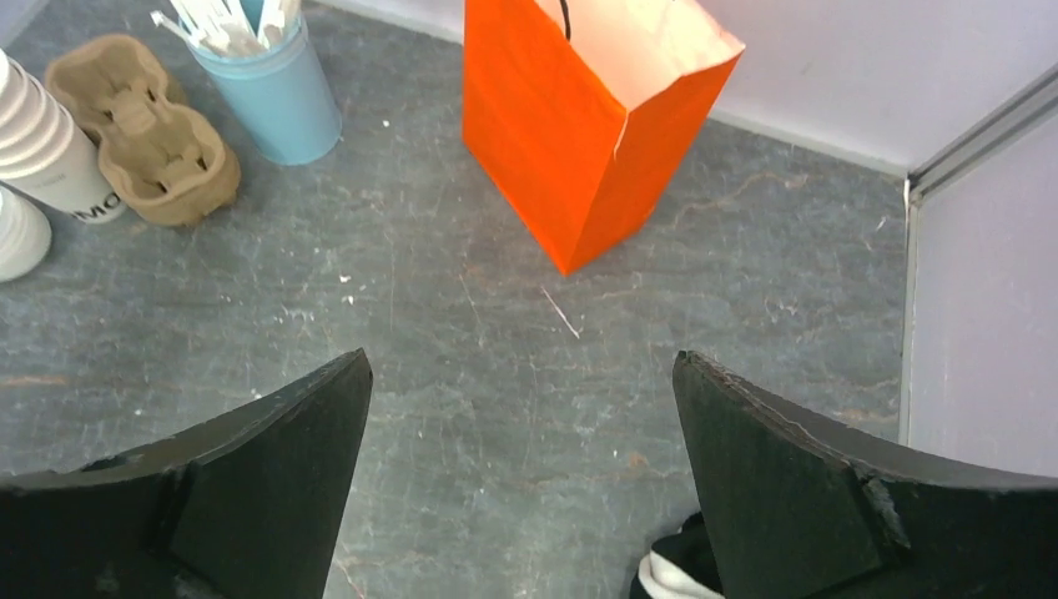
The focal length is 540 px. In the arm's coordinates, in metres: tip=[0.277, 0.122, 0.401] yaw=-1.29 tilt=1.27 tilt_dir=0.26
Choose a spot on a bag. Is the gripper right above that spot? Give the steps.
Bag: at (585, 105)
Where the gripper would land: (498, 470)
Gap right in the image ~ 0.053 m
Gap up in the image ~ 0.225 m
Image right, in the arm's axes = (cos(yaw), sin(yaw)) = (cos(-1.29), sin(-1.29)) = (0.277, -0.961)
Image up, in the arm's axes = (-sin(yaw), cos(yaw)) = (0.961, 0.277)
Move = gap right * image right + gap up * image up = 0.053 * (0.277, -0.961) + 0.225 * (0.961, 0.277) = (0.231, 0.011) m
Goal = tip + move = (0.277, 0.122) + (0.231, 0.011) = (0.508, 0.133) m
Length of the move = sqrt(0.231**2 + 0.011**2) = 0.231 m
Lined up (within 0.02 m)? 0.231 >= 0.02, so no
